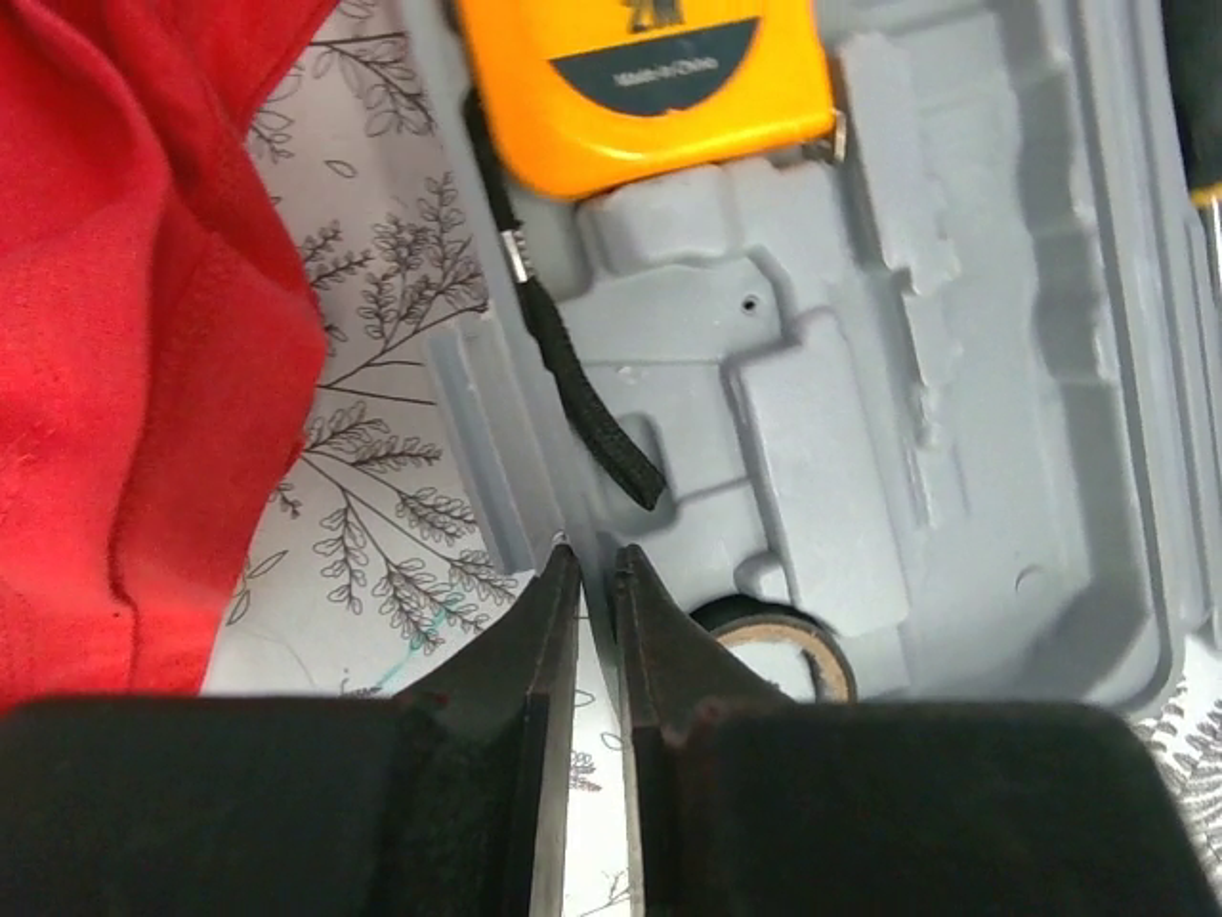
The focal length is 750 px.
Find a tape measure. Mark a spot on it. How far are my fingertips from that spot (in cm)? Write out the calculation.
Where the fingertips would meet: pixel (596, 561), depth ≈ 14.9 cm
Tape measure: pixel (608, 94), depth ≈ 11.6 cm
Forward = object depth − fingertip depth = 11.6 − 14.9 = -3.3 cm
Right of the fingertips ≈ 0.3 cm
Down from the fingertips ≈ -7.7 cm
Total distance = √(forward² + right² + down²) = √((-3.3)² + 0.3² + (-7.7)²) = 8.4 cm
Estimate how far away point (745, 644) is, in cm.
15.9
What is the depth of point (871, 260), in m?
0.147
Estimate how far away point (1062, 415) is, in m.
0.171
